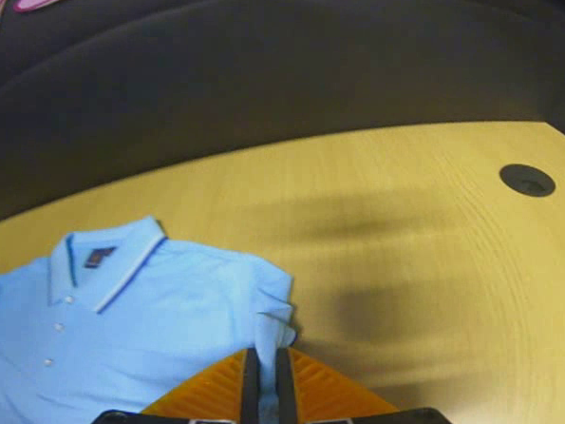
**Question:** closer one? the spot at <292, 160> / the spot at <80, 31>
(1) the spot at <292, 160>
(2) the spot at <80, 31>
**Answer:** 2

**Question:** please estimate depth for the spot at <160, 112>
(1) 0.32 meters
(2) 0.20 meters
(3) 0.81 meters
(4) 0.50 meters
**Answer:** 1

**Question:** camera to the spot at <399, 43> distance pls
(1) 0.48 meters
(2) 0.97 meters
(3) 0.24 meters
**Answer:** 3

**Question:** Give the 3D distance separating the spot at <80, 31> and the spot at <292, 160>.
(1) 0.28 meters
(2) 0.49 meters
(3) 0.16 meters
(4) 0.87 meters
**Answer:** 1

